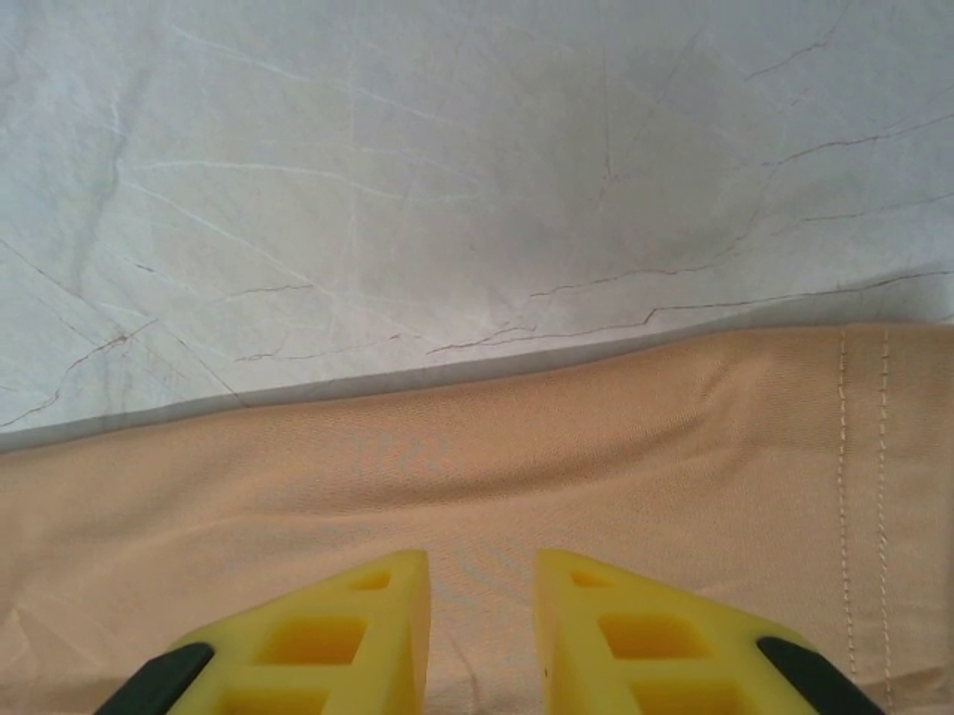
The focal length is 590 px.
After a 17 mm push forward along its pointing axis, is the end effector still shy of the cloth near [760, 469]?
yep
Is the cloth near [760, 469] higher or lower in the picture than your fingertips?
higher
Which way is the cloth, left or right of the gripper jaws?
right
